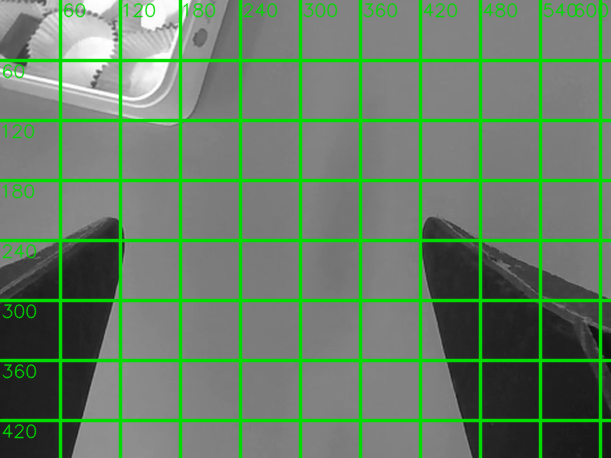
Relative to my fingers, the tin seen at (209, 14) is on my left.
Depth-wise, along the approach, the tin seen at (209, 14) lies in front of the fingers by 223 millimetres.
